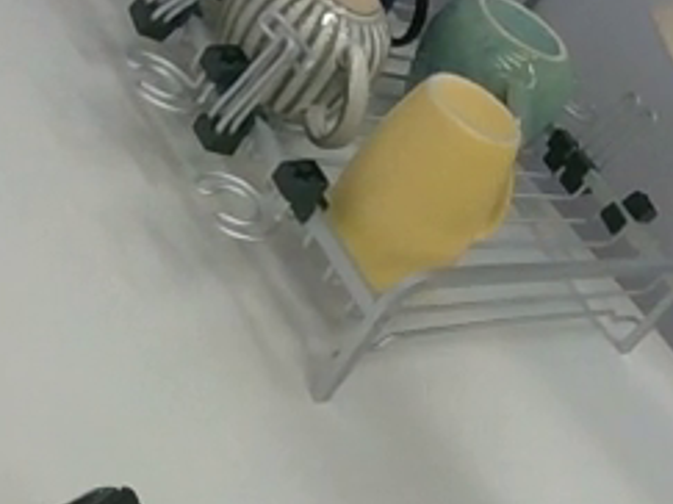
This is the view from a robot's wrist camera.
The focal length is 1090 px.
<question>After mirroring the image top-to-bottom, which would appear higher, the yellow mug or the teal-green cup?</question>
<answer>The yellow mug.</answer>
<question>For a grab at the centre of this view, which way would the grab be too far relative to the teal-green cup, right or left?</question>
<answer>Left.</answer>
